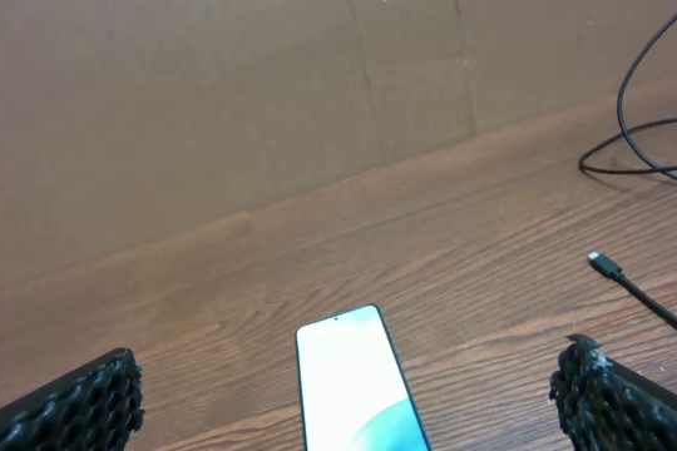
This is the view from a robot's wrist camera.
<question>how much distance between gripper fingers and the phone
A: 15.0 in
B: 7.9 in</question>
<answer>B: 7.9 in</answer>
